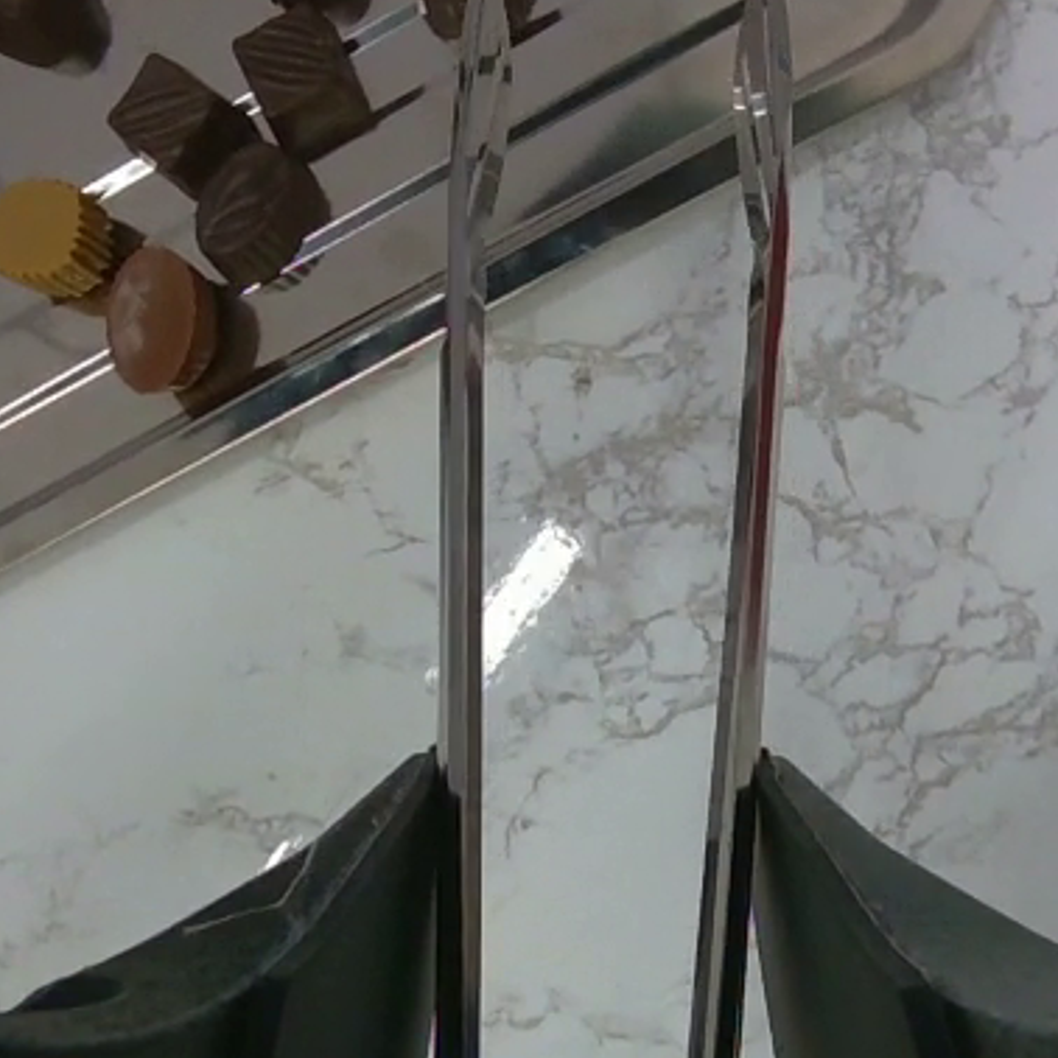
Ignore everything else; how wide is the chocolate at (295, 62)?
1.0 inches
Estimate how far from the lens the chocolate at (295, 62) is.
10.8 inches
